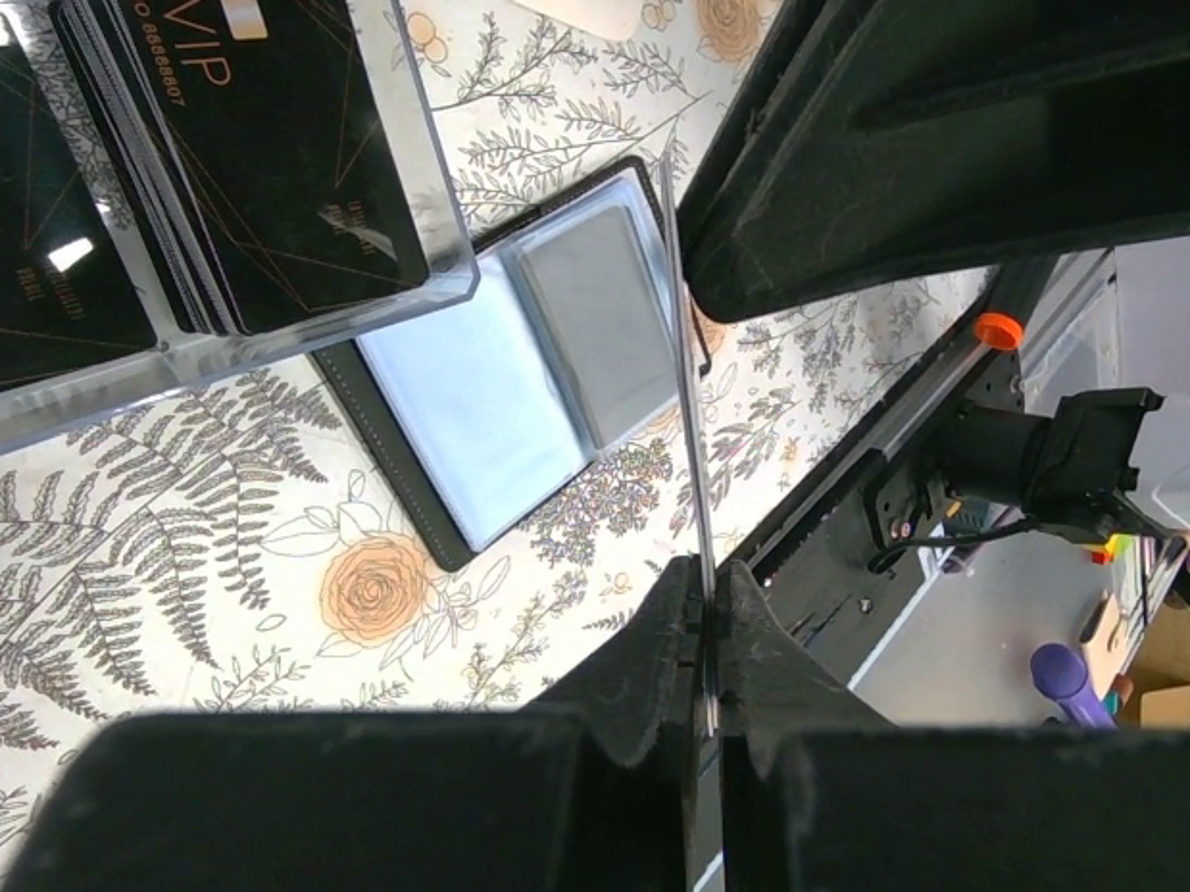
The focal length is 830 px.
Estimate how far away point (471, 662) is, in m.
0.33
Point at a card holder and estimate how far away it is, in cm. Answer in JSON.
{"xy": [446, 518], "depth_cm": 30.7}
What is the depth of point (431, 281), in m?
0.25
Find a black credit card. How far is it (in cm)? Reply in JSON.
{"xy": [254, 62], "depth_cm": 20.7}
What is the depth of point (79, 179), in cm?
21.3
